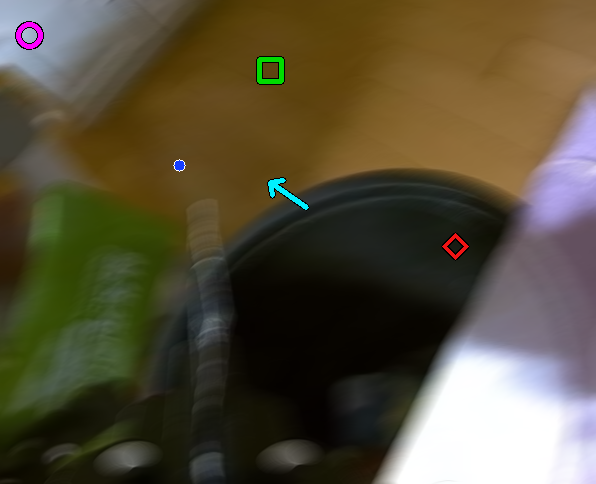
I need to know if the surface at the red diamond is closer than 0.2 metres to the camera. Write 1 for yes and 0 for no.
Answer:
0
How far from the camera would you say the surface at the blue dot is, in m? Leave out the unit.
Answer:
1.3
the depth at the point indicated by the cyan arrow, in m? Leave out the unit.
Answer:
1.1
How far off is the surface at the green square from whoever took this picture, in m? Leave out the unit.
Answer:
1.3
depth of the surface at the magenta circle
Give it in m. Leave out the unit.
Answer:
1.4
